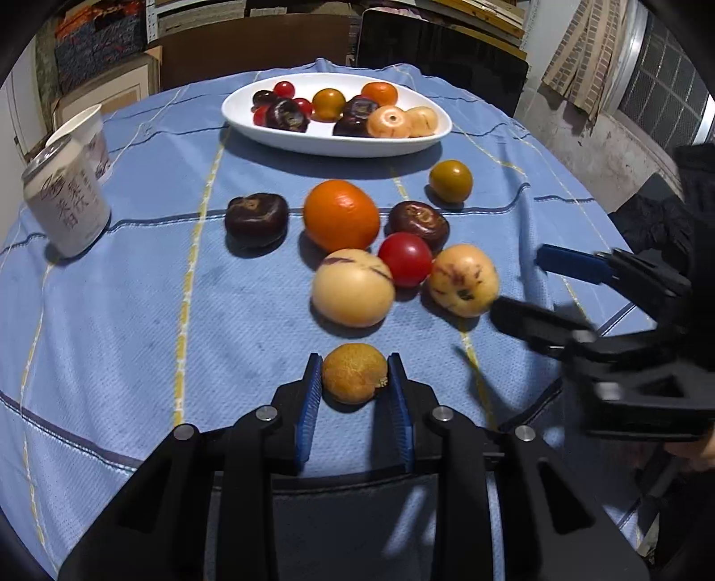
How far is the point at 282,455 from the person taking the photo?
0.207 feet

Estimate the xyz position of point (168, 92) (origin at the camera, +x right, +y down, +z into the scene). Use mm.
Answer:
(-373, -407, 342)

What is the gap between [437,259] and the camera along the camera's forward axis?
0.143 metres

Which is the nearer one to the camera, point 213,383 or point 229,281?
point 213,383

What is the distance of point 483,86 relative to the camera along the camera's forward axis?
3.361 feet

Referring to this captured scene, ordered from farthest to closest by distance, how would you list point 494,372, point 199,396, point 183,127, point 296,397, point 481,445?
point 183,127 → point 494,372 → point 199,396 → point 296,397 → point 481,445

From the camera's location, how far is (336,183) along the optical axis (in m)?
0.140

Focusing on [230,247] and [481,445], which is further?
[230,247]

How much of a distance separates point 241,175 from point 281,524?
0.776ft

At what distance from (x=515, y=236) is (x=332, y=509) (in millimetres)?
240

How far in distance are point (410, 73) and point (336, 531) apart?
2.261 ft

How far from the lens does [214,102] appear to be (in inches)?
11.89

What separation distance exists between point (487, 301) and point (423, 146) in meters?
0.162

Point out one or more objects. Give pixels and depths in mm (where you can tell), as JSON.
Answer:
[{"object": "white oval plate", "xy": [331, 141], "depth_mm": 183}, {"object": "small yellow-orange fruit", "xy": [355, 378], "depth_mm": 106}, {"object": "yellow-green fruit", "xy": [451, 180], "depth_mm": 193}, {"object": "drink can", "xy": [67, 204]}, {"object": "paper cup", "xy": [96, 134]}, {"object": "red tomato", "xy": [405, 258], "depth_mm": 141}]

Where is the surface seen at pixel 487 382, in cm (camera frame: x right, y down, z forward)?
(7.6, 4.9, 13.6)

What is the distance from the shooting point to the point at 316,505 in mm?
94

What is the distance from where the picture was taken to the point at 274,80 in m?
0.280

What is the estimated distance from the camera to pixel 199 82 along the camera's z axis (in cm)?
36.1
